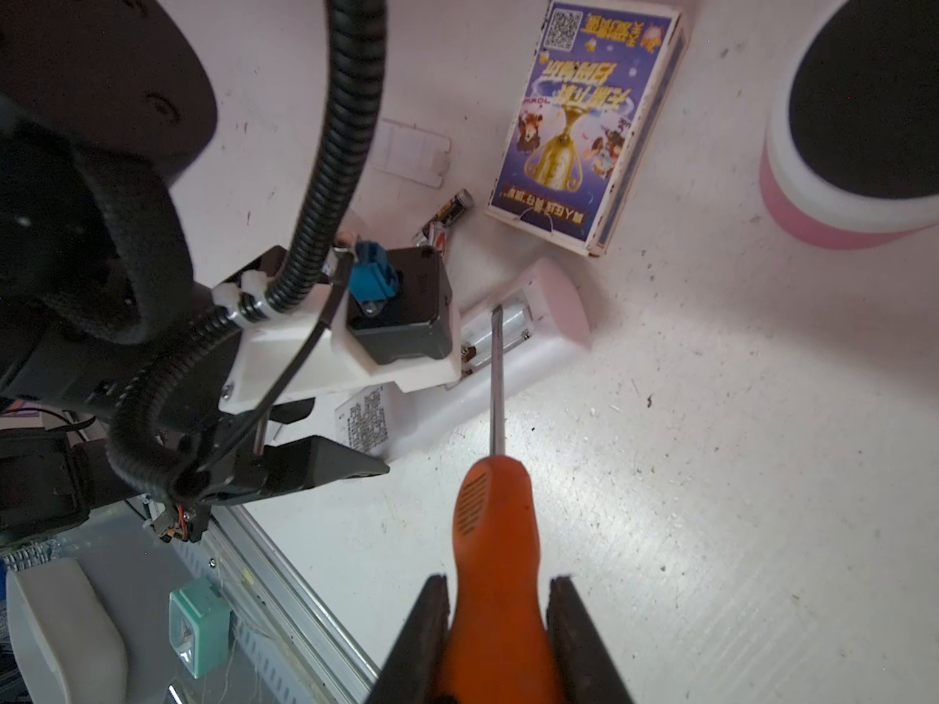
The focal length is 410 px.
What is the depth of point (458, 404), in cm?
21.4
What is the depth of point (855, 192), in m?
0.104
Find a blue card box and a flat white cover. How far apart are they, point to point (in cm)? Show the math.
Blue card box: pixel (587, 126), depth ≈ 17.3 cm
Flat white cover: pixel (412, 151), depth ≈ 24.3 cm
Offset across the image ≈ 9.2 cm
Depth offset = 24.3 - 17.3 = 7.0 cm
Distance = √(offset across the image² + depth offset²) = √(9.2² + 7.0²) = 11.6 cm
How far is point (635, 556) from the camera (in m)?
0.200
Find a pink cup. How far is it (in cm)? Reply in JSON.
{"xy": [921, 114], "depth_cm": 9.7}
